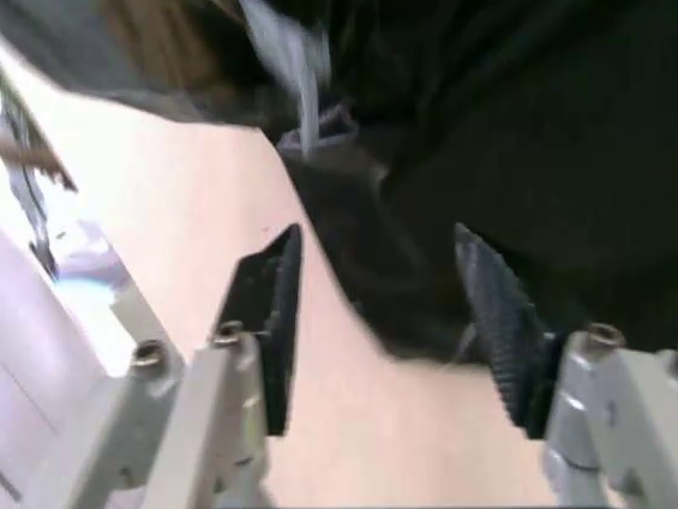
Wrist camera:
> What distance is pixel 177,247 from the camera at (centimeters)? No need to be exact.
55 cm
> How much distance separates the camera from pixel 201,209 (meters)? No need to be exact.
0.50 m
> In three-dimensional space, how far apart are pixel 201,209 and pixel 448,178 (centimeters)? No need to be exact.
33 cm
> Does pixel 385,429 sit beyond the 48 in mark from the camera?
no
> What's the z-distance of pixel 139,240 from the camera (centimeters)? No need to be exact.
57 cm
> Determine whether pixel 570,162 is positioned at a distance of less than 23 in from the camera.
yes
